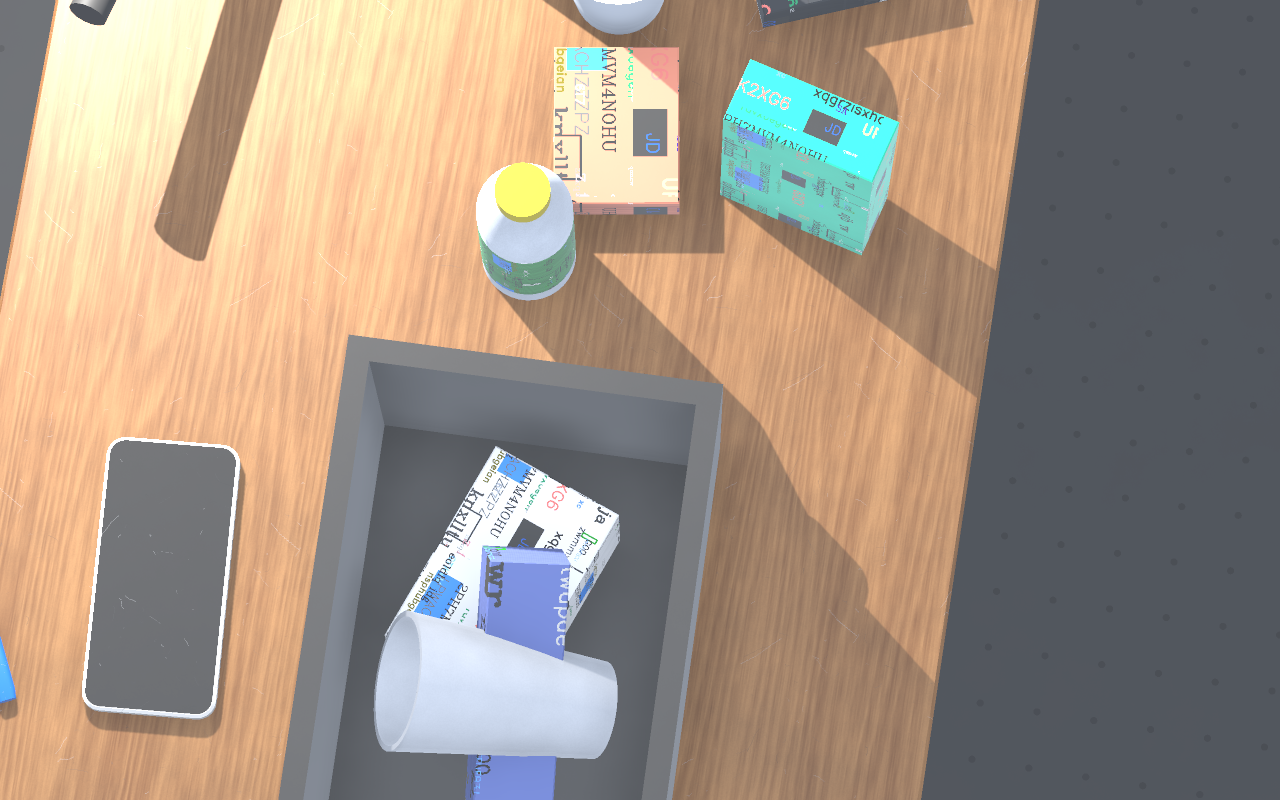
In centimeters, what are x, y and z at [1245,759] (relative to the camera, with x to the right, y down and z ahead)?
(40.8, 24.2, 373.2)

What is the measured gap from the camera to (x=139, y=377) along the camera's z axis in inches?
122.11

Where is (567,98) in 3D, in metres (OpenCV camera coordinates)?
(-0.041, -0.169, 3.107)

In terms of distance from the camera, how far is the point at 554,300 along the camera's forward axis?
10.203 ft

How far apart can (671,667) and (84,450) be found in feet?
1.306

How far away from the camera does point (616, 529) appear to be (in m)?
3.031

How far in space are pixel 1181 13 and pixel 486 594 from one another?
1079mm

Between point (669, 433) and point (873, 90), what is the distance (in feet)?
0.849

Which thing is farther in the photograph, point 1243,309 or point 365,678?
point 1243,309

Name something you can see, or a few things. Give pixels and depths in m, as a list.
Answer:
- phone (161, 578): 3.070 m
- cup (487, 694): 2.911 m

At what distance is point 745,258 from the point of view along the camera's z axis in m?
3.114

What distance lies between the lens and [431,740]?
114.64 inches

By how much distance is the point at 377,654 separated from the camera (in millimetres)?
3066

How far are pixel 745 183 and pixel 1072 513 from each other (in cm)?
76.1

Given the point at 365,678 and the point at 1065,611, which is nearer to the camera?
the point at 365,678

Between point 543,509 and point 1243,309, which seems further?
point 1243,309

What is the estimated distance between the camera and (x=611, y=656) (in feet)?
10.055

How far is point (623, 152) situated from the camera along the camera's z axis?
3100 millimetres
